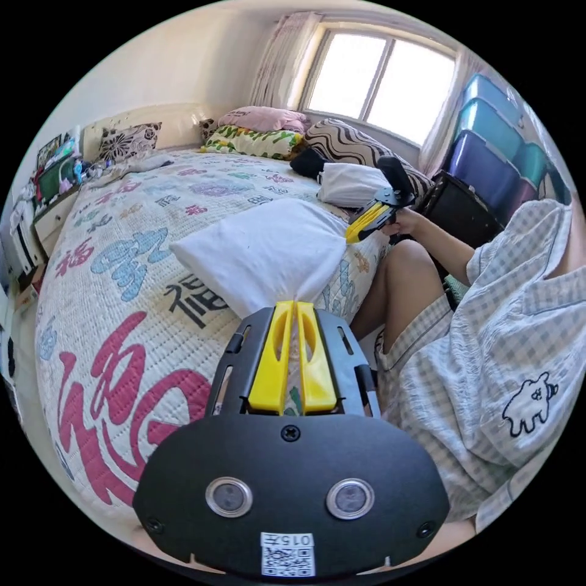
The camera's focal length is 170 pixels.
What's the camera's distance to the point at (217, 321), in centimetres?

Approximately 16.1 cm.

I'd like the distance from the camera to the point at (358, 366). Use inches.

Approximately 2.9 in.

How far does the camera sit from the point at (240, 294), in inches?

Approximately 6.6 in.

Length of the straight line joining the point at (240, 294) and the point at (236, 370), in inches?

Approximately 4.2 in.

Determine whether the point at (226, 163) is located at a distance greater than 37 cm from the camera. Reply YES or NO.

YES.

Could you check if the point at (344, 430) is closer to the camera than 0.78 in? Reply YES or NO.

NO.

